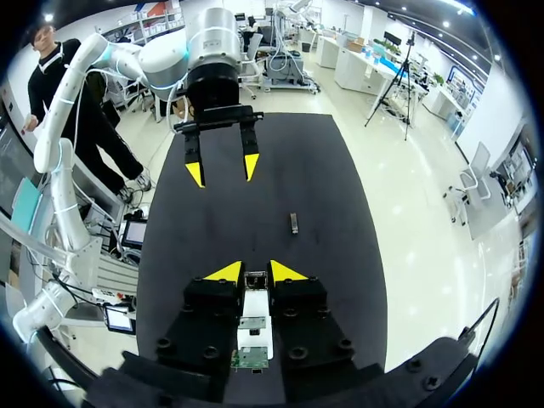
depth to the surface at (x=351, y=142) (m): 1.70
depth to the surface at (x=126, y=147) (m): 1.16
depth to the surface at (x=398, y=112) (m): 2.11
depth to the surface at (x=266, y=85) (m): 2.18
